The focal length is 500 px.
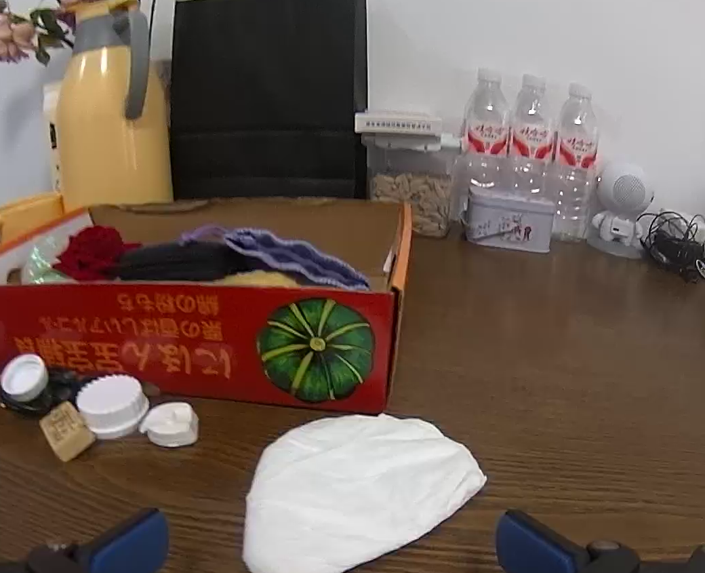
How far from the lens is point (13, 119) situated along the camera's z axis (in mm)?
785

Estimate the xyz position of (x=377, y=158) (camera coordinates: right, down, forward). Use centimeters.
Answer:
(3.1, -15.8, 60.6)

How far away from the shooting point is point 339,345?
0.248 m

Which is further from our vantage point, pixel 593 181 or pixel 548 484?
pixel 593 181

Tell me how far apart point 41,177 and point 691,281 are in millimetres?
1082

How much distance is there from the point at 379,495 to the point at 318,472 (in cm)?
2.8

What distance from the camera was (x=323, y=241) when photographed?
465mm

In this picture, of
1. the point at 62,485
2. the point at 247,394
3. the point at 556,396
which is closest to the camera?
the point at 62,485

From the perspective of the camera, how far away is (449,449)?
220mm

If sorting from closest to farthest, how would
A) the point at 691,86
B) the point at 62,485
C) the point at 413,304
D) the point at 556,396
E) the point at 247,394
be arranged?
the point at 62,485
the point at 247,394
the point at 556,396
the point at 413,304
the point at 691,86

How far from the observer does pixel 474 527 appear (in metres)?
0.189

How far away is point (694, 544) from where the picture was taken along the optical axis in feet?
0.560

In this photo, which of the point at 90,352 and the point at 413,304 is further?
the point at 413,304

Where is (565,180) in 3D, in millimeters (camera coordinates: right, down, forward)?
(285, -154, 637)

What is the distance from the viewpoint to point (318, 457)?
0.687 feet

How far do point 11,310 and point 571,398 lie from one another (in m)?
0.354

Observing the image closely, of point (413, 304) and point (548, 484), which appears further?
point (413, 304)

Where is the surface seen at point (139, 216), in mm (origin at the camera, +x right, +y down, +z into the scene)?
(-211, -78, 476)

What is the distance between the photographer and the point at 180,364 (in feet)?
0.864

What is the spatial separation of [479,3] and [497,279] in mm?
425

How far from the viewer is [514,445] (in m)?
0.242

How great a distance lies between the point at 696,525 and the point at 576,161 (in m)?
0.539

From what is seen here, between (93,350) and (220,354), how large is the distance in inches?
3.23
